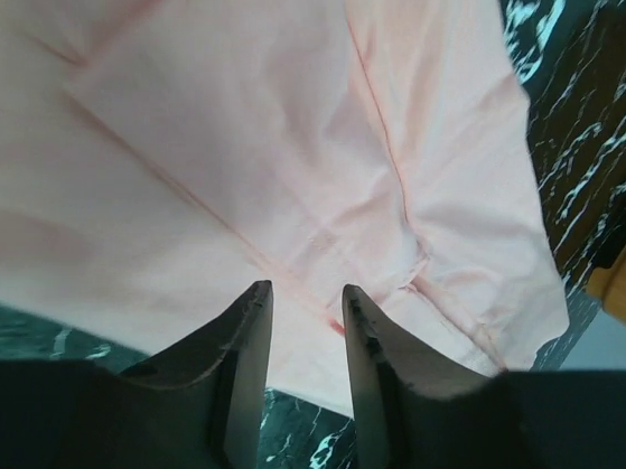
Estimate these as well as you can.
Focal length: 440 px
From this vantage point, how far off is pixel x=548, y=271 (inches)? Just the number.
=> 15.8
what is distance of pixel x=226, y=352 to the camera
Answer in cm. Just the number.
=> 8.6
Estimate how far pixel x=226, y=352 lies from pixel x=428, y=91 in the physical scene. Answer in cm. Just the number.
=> 16.2
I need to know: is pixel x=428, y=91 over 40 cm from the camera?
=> Nope
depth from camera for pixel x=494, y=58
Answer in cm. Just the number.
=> 21.5
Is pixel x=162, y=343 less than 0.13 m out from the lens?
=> Nope
